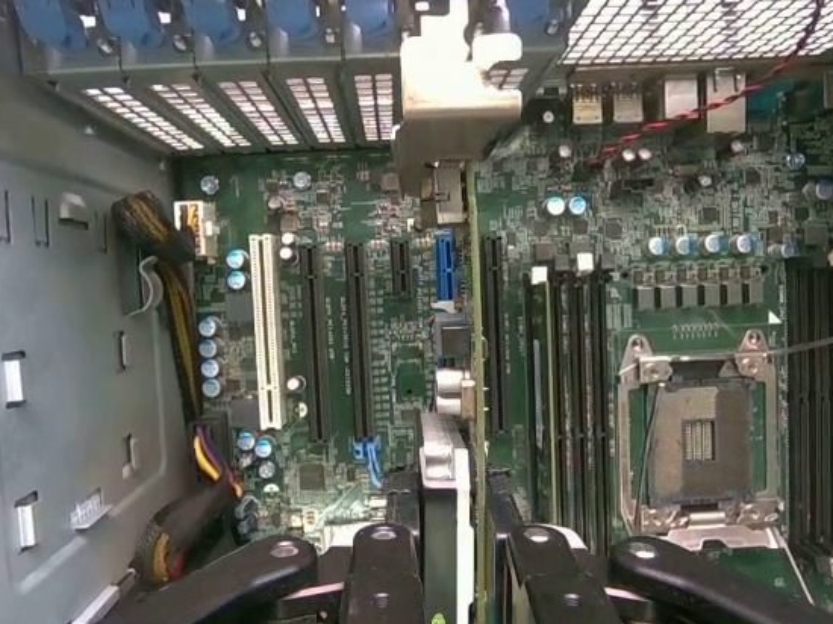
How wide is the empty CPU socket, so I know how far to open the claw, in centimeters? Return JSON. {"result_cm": 7.6}
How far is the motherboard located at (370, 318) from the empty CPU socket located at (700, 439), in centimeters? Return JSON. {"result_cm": 16.5}
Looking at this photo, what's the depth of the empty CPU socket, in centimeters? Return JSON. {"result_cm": 27.9}
